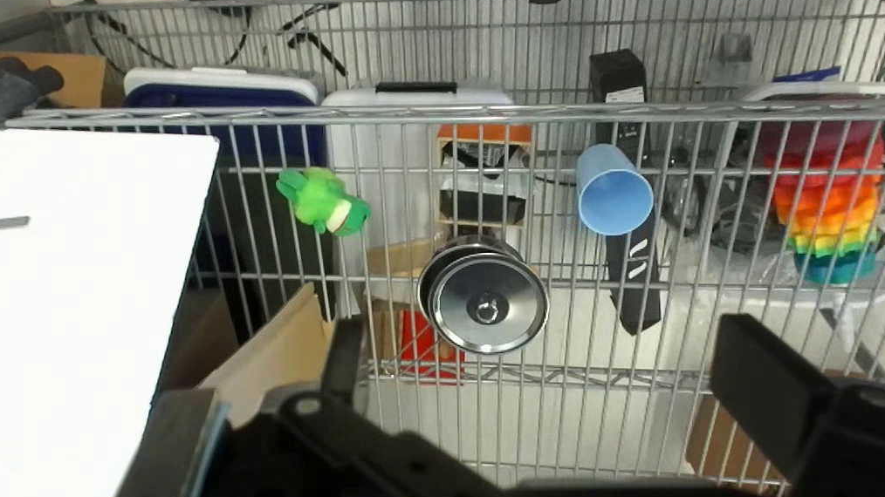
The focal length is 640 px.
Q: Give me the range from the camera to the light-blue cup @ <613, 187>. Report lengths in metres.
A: 0.446 metres.
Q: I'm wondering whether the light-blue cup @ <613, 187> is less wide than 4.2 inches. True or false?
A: True.
